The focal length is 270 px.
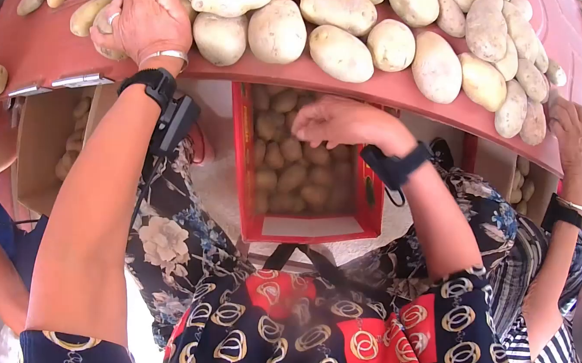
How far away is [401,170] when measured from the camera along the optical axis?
27.8 centimetres

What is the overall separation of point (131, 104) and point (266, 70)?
0.508 feet

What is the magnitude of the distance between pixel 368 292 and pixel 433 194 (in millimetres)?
195

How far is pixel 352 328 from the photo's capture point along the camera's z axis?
0.224 meters

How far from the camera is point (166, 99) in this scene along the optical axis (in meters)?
0.215

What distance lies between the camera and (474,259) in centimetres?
24.2

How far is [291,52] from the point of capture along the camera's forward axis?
247 mm

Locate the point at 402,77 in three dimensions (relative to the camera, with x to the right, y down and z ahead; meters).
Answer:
(0.135, -0.126, 0.285)

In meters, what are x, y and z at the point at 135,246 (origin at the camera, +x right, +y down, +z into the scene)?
(-0.178, 0.072, 0.264)

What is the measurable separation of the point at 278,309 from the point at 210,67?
289mm

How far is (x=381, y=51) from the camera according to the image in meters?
0.252

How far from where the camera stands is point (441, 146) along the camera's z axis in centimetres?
69.4

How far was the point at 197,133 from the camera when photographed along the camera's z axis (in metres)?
0.616

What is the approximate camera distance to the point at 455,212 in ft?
0.829

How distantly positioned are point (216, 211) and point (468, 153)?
0.788 metres

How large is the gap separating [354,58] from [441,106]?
0.459 feet

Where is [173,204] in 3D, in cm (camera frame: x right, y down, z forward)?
(-13.7, 2.6, 29.2)

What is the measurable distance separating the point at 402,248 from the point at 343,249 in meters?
0.390
